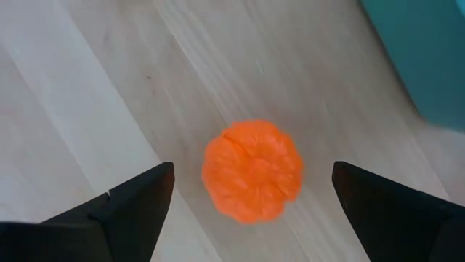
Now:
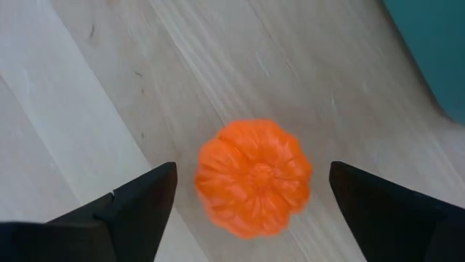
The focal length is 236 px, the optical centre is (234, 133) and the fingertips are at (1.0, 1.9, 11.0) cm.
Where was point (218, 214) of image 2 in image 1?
[222, 202]
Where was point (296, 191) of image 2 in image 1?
[290, 183]
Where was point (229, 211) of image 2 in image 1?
[233, 200]
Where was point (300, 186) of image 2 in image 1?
[293, 178]
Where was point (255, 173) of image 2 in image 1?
[255, 167]
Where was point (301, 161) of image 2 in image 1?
[294, 157]
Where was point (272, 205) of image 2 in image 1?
[270, 195]
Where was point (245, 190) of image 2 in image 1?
[246, 182]
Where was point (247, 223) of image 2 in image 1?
[248, 210]
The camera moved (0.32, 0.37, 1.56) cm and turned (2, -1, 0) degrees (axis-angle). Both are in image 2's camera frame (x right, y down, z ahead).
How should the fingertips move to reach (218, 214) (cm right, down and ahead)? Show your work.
Match in image 1: (222, 202)
Lens distortion: small
Without the rotation = (222, 202) rotated by (-2, 1, 0) degrees = (226, 211)
Disparity in x = 226 - 218 = 8 px, too small to triangulate
Depth ≈ 9.9 cm
Right of the camera = (x - centre x) × depth / focal length = (218 - 234) × 9.9 / 236 = -0.7 cm
Down from the camera = (y - centre y) × depth / focal length = (214 - 133) × 9.9 / 236 = 3.4 cm
From the fingertips = (right, down, depth) - fingertips = (-0.7, 3.4, 9.9) - (1.0, 1.9, 11.0) = (-1.7, 1.5, -1.1) cm
Between the fingers? maybe
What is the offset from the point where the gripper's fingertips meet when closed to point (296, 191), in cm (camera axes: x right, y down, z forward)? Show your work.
Match in image 1: (290, 183)
Lens distortion: small
Without the rotation = (290, 183) rotated by (-2, 1, 0) degrees = (295, 192)
Disparity in x = 295 - 296 = -1 px, too small to triangulate
Depth ≈ 9.5 cm
Right of the camera = (x - centre x) × depth / focal length = (296 - 234) × 9.5 / 236 = 2.5 cm
Down from the camera = (y - centre y) × depth / focal length = (191 - 133) × 9.5 / 236 = 2.3 cm
From the fingertips = (right, down, depth) - fingertips = (2.5, 2.3, 9.5) - (1.0, 1.9, 11.0) = (1.5, 0.4, -1.5) cm
Between the fingers? yes
